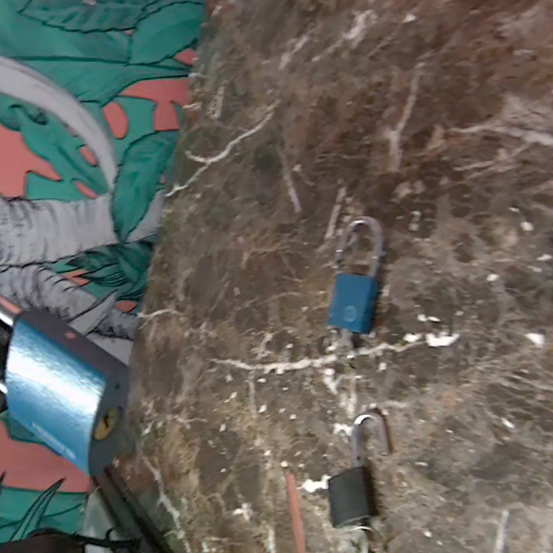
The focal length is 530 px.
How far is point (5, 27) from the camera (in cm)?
67.1
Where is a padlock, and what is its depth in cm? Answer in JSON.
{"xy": [351, 315], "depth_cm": 34.8}
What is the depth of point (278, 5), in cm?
55.5
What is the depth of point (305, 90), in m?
0.477
